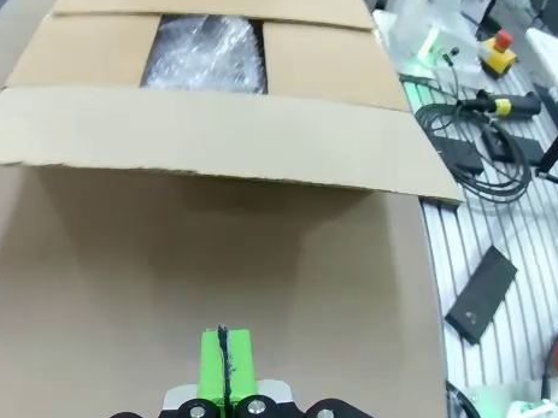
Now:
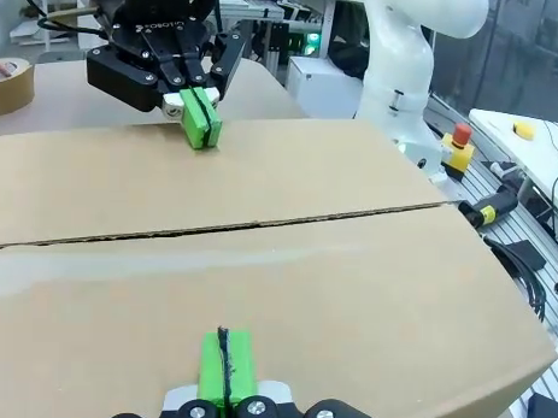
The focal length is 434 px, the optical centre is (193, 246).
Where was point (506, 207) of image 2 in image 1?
[527, 108]
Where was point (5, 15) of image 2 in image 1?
out of view
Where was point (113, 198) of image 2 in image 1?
out of view
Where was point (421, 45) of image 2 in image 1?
out of view
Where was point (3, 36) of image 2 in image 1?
out of view
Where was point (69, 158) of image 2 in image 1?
out of view
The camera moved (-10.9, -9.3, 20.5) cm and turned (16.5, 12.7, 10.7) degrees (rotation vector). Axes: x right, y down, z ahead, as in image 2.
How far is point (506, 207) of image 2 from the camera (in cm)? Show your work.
In image 1: (527, 108)
Lens distortion: too large to triangulate
Depth by eye: about 63.8 cm
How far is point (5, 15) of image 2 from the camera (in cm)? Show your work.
In image 1: out of view, so can't triangulate
Depth by eye: about 303.0 cm
